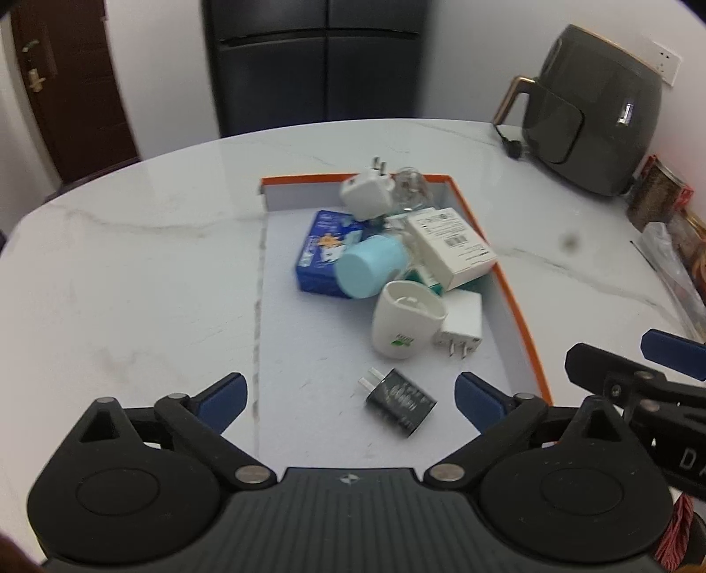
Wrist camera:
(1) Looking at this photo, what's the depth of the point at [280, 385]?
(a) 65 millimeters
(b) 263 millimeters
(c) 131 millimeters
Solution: b
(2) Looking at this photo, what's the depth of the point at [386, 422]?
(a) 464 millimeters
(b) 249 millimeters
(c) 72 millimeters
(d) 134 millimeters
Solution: b
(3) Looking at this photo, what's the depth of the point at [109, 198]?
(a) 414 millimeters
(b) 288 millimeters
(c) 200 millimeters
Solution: a
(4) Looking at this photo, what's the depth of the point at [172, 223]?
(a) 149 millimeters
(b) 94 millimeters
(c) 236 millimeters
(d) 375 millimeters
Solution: d
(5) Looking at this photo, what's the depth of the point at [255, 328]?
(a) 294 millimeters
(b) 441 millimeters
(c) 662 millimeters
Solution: a
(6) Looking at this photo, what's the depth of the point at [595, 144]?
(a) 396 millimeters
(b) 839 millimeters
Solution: a
